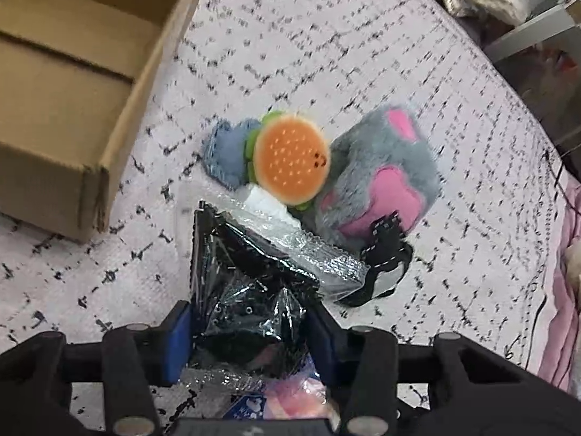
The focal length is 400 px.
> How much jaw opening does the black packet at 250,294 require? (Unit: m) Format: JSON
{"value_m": 0.044}
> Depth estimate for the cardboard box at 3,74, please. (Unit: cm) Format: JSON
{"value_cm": 21.0}
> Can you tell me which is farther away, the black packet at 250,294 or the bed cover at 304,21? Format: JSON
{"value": "bed cover"}
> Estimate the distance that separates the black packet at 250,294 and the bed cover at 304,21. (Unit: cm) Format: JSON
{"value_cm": 31.1}
